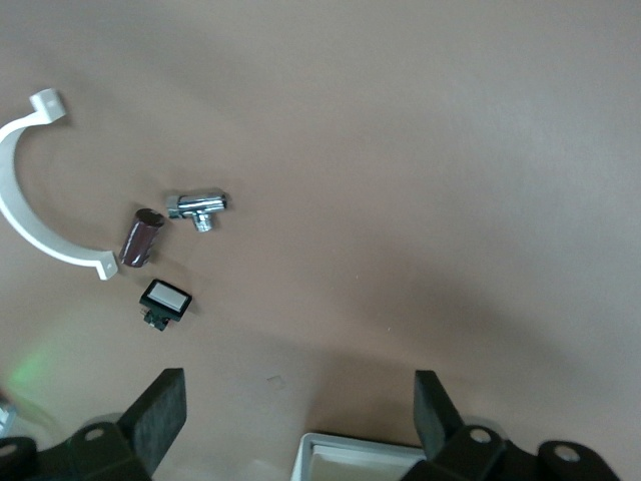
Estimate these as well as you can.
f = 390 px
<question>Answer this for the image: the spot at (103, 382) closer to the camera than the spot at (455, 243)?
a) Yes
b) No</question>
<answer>b</answer>
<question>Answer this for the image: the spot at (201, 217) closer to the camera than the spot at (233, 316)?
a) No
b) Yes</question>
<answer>b</answer>
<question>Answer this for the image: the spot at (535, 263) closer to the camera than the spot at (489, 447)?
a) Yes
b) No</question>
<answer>b</answer>
